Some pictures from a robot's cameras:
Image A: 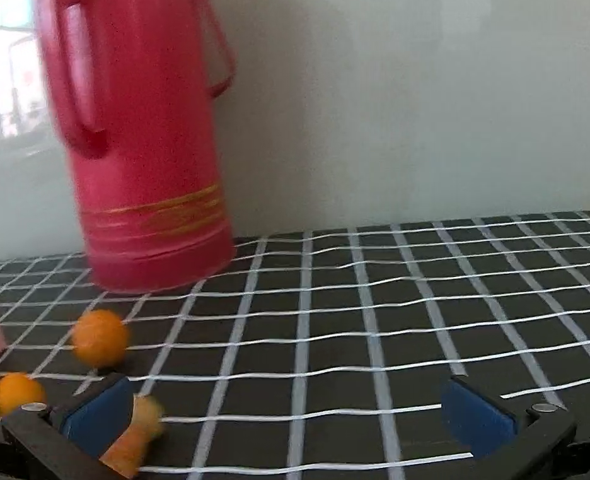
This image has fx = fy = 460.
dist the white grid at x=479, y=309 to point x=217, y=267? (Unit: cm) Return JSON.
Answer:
{"value_cm": 23.5}
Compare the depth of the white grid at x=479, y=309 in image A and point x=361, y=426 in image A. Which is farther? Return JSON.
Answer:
{"value": "white grid at x=479, y=309 in image A"}
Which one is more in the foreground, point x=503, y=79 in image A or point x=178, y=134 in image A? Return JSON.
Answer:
{"value": "point x=178, y=134 in image A"}
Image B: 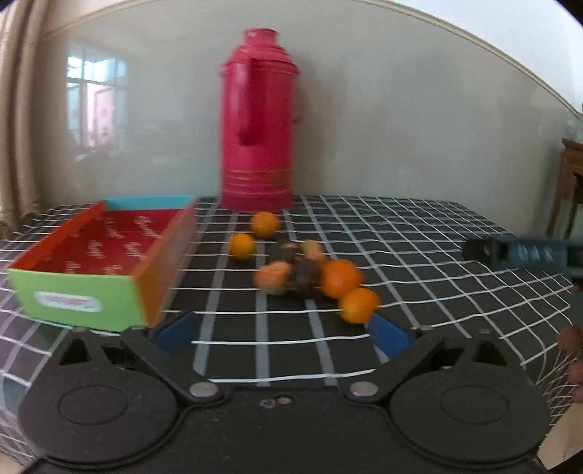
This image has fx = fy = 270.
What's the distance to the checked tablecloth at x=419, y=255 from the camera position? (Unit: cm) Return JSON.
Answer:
{"value_cm": 35.6}
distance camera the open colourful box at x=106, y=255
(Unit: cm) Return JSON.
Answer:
{"value_cm": 31.3}
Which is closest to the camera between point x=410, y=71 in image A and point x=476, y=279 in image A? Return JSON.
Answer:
{"value": "point x=476, y=279 in image A"}
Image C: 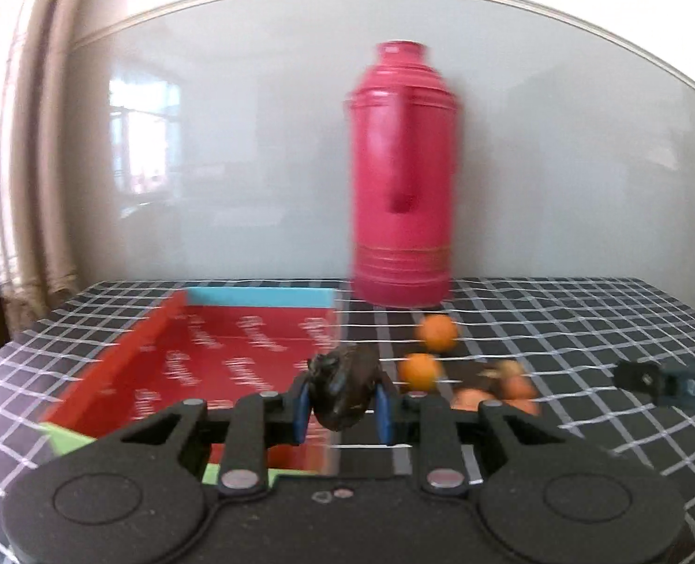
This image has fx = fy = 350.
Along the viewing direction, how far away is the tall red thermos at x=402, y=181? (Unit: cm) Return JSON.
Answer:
{"value_cm": 38.7}
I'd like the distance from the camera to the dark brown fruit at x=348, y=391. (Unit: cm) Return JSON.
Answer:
{"value_cm": 11.8}
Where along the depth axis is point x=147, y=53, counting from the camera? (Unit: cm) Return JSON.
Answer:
{"value_cm": 47.5}
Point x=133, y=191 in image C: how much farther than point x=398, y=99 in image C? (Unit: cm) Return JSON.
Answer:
{"value_cm": 20.6}
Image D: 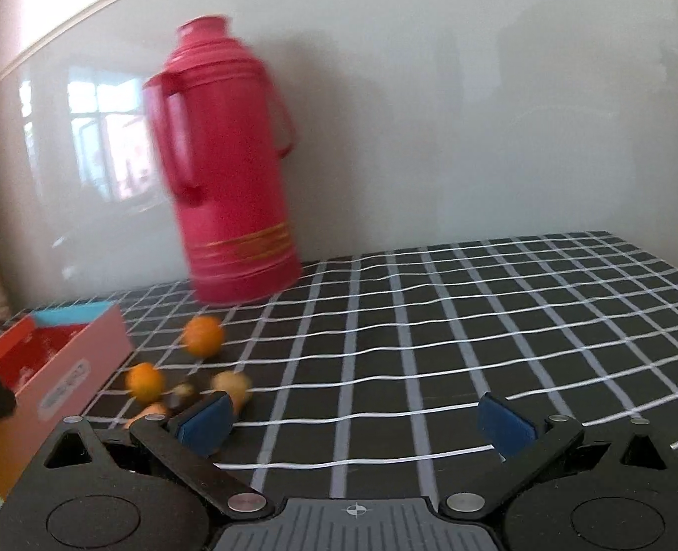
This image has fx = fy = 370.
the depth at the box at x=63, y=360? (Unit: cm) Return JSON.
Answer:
{"value_cm": 24.6}
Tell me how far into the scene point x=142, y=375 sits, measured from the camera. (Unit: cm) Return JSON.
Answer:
{"value_cm": 25.6}
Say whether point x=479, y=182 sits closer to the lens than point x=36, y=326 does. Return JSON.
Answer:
{"value": false}
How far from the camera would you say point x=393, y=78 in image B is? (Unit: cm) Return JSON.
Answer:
{"value_cm": 54.2}
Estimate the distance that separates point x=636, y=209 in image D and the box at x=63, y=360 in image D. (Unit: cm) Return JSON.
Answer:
{"value_cm": 81.6}
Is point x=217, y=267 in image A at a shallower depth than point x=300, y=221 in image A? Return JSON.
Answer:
{"value": true}
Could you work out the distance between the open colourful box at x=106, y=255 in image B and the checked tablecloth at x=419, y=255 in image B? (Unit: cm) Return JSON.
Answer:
{"value_cm": 43.9}
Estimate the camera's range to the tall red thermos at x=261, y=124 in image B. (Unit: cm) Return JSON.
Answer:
{"value_cm": 42.9}
